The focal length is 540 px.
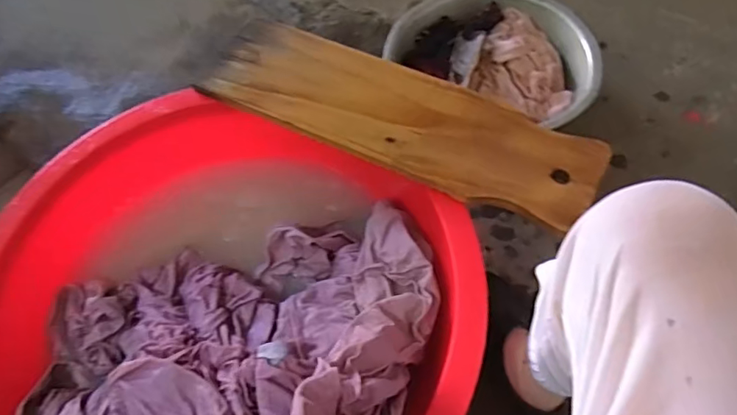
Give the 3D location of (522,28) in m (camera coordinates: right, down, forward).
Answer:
(0.278, -0.323, 0.971)

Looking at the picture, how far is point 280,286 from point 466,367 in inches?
12.76

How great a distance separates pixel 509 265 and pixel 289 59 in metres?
0.476

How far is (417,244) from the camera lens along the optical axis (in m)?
0.728

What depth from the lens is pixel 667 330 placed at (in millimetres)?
355

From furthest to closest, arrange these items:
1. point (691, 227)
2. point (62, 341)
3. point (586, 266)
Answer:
point (62, 341) > point (586, 266) > point (691, 227)

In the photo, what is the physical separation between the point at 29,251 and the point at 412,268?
0.549 metres

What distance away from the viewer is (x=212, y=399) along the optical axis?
2.074ft

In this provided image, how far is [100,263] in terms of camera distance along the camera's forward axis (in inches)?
33.86

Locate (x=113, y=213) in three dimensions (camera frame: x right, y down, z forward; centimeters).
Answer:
(-41.0, 1.0, 86.6)

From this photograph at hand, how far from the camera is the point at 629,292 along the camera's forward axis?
1.236 feet

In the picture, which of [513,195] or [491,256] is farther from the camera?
[491,256]

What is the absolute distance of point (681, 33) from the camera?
1.076 metres

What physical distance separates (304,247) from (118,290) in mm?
291

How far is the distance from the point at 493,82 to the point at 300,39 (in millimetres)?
333

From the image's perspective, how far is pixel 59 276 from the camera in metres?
0.814

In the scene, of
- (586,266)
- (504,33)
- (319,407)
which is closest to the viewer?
(586,266)

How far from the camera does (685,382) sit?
0.343m

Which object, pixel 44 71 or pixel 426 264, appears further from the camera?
pixel 44 71

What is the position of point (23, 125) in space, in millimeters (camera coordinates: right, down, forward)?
(-668, -159, 1042)

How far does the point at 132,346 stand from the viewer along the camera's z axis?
2.550 feet

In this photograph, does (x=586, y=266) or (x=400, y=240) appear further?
(x=400, y=240)

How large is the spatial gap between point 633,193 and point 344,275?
17.68 inches
